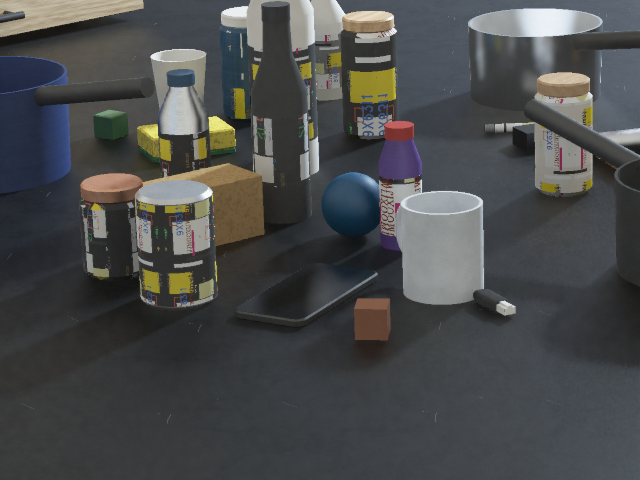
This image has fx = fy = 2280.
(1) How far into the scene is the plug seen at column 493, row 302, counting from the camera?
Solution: 2.1 m, roughly.
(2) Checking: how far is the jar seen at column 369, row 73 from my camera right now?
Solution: About 2.7 m.
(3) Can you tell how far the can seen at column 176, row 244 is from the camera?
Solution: The depth is 2.1 m.
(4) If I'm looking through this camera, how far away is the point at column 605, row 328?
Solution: 2.1 m or so.
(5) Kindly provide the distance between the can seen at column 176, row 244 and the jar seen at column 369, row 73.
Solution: About 0.6 m, straight-line.
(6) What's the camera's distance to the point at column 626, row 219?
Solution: Roughly 2.2 m.
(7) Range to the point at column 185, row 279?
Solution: The camera is 2.2 m from the point at column 185, row 279.
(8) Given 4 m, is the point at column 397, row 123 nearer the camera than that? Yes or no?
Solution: Yes.
